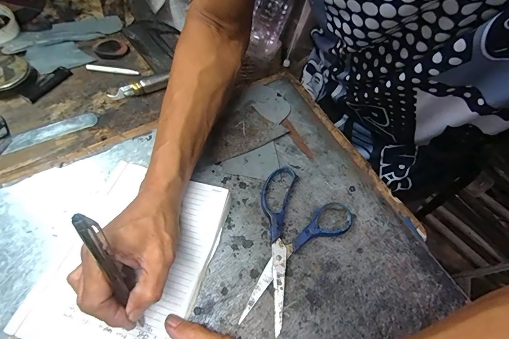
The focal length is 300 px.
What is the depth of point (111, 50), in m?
0.530
